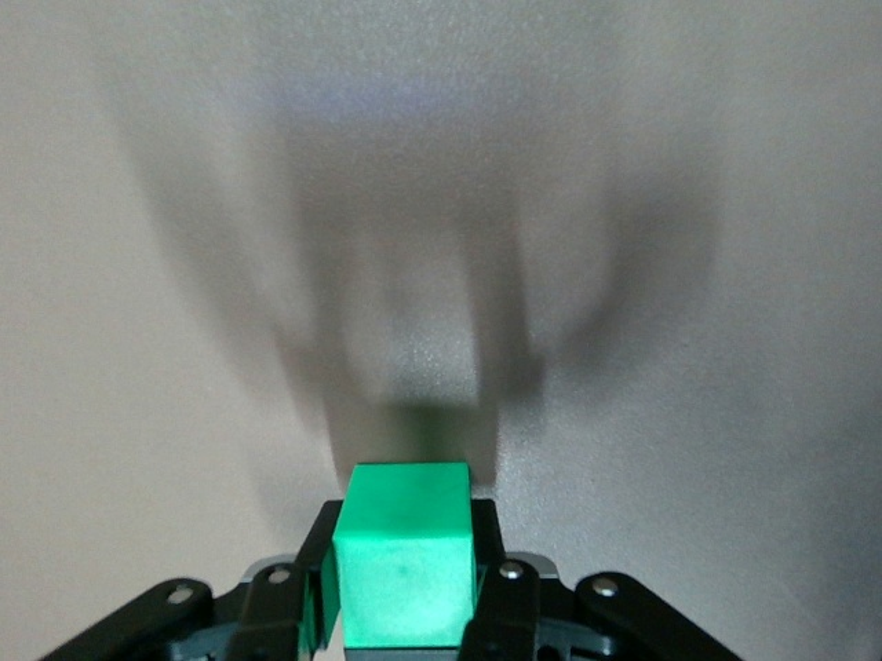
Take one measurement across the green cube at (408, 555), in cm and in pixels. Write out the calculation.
True size ≈ 3.2 cm
Endpoints: (337, 557), (473, 554)
Size in the image = √((473 − 337)² + (557 − 554)²) = 136 px
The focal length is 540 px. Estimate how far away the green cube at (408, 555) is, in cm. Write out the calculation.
Distance = focal length × true size / size in the image = 540 × 3.2 / 136 = 12.7 cm
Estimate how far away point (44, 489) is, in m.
0.172
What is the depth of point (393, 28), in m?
0.115
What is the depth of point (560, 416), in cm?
15.1
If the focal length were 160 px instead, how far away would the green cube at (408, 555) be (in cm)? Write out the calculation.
Distance = focal length × true size / size in the image = 160 × 3.2 / 136 = 3.8 cm
